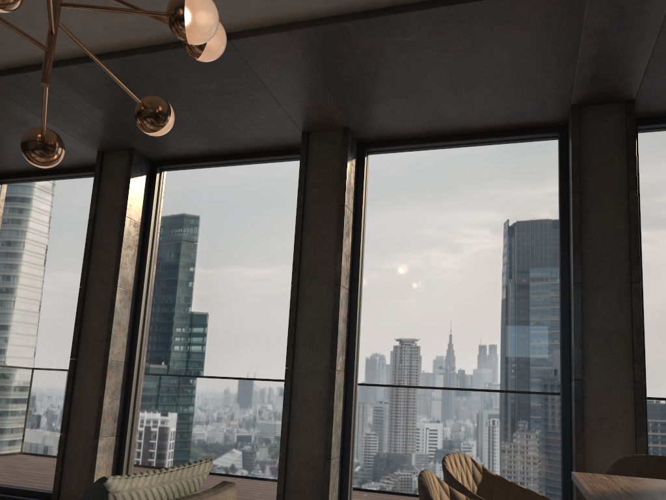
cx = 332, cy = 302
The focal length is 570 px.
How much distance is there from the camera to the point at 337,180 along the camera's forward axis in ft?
14.0

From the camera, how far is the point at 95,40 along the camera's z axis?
348 cm

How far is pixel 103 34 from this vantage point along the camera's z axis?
342cm

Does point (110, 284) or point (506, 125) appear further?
point (110, 284)

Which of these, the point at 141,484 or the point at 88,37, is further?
the point at 88,37

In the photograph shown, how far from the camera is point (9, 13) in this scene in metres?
3.27

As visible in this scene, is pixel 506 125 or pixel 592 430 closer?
pixel 592 430

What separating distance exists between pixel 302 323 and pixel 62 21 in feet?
7.79

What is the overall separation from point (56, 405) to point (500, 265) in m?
3.91

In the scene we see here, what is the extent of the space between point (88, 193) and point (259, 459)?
2.96 m

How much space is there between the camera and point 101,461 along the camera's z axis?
4518 millimetres

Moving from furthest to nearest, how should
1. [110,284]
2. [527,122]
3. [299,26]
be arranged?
1. [110,284]
2. [527,122]
3. [299,26]

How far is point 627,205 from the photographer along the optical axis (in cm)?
361

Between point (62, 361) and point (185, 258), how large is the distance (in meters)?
1.47

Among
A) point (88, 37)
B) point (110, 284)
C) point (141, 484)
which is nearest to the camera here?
point (141, 484)

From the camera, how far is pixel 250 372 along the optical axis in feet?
14.8

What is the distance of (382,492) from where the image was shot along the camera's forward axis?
4037 mm

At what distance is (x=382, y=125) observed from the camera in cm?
423

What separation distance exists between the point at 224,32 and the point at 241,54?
3.47 ft

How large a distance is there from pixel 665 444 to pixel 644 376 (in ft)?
1.41

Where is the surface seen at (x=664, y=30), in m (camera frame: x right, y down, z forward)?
(1.74, -1.43, 3.02)

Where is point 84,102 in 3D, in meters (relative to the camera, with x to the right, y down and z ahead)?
(-1.80, -1.44, 4.15)

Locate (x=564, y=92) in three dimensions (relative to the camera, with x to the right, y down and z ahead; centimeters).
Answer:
(148, -134, 366)
